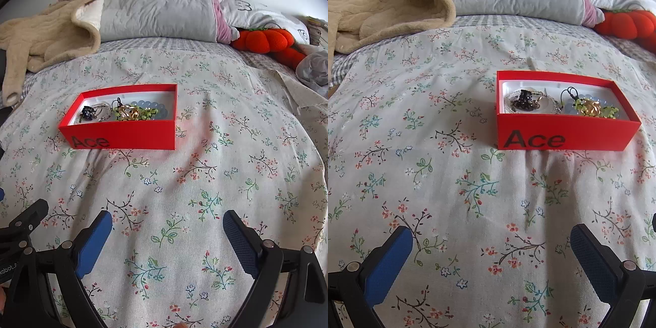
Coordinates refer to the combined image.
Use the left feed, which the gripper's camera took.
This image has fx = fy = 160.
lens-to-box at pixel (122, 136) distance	209 mm.
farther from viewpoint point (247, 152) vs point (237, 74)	Point (237, 74).
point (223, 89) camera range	340 mm.
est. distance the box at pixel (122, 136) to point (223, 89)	289 mm.
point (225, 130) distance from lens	245 mm.
